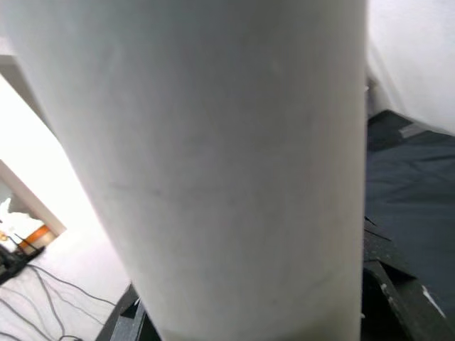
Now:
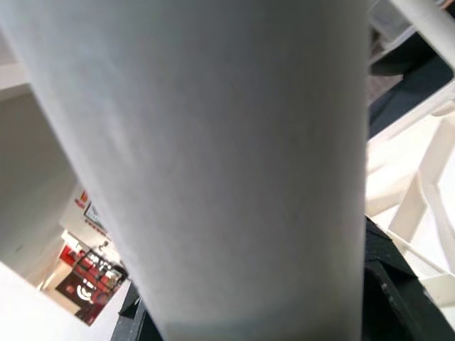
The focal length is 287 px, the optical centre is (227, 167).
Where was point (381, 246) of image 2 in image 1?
on the gripper
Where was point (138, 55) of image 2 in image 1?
out of view
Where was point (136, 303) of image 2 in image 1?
on the gripper
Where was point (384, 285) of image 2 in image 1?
on the gripper
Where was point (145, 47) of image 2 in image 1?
out of view
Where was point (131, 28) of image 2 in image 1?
out of view
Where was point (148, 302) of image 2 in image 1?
on the gripper
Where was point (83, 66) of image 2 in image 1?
out of view
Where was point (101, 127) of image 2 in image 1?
out of view
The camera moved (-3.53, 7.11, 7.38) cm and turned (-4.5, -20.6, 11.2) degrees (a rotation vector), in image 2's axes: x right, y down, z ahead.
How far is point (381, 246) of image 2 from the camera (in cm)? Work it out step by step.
Same point in image 1: it moves with the camera, so can't triangulate
Depth by eye ≈ 7.1 cm
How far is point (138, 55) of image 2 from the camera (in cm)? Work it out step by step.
Same point in image 1: out of view, so can't triangulate
Depth by eye ≈ 4.2 cm
